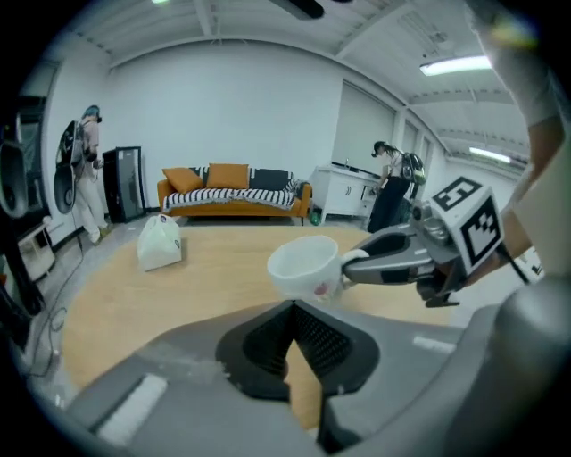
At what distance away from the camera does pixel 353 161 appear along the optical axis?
2.206 m

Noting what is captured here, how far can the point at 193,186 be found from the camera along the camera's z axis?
1.284m

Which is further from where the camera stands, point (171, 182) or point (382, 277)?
point (171, 182)

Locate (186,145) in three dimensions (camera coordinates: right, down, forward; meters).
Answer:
(-1.435, -1.216, 1.388)

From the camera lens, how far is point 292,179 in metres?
1.863

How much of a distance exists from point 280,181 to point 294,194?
1.442 feet

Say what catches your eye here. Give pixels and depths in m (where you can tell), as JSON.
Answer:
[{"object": "orange sofa", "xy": [234, 211], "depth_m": 1.361}, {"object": "white bag", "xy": [161, 244]}, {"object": "cup", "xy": [303, 265]}]

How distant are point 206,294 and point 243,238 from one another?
0.209m

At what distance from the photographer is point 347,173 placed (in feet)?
5.419

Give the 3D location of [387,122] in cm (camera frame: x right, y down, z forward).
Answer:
(201.8, -231.9, 195.4)

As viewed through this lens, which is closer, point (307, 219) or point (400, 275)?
point (400, 275)

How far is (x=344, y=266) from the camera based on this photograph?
0.556 ft

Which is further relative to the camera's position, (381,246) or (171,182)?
(171,182)

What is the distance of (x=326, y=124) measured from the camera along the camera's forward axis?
5.583 ft

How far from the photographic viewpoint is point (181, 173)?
3.947 ft

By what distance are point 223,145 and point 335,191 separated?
1671 mm

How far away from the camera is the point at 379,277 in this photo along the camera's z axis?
13.6cm

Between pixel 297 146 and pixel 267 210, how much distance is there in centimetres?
114.4
